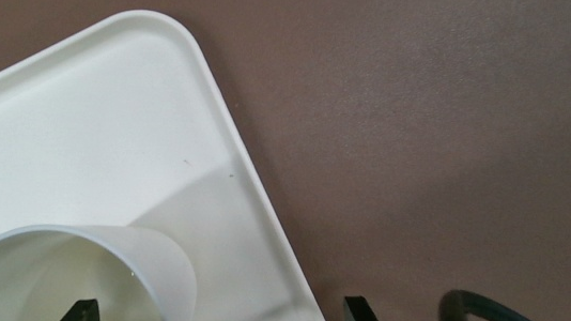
From the tips of the fingers, how far is it to the cup?
[A] 83 millimeters
[B] 168 millimeters
Answer:
[A] 83 millimeters
